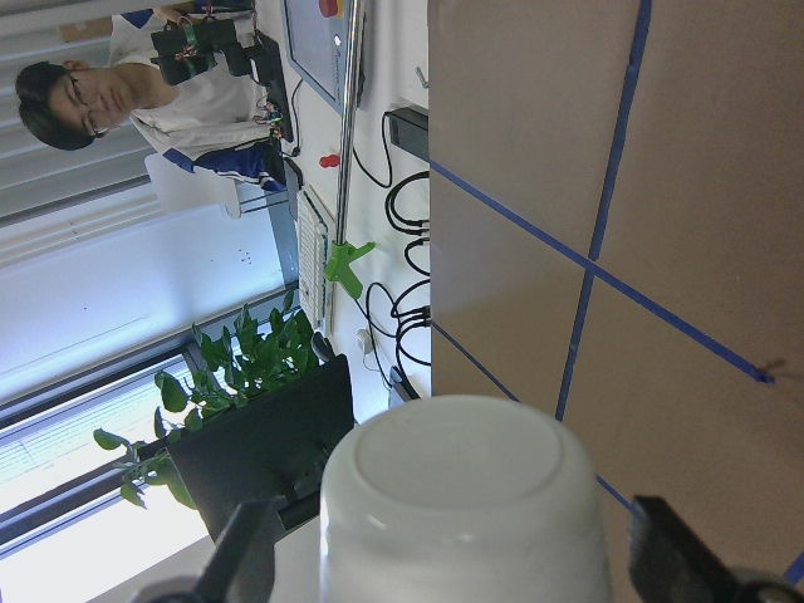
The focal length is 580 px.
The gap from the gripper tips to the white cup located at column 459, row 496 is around 0.048 m.
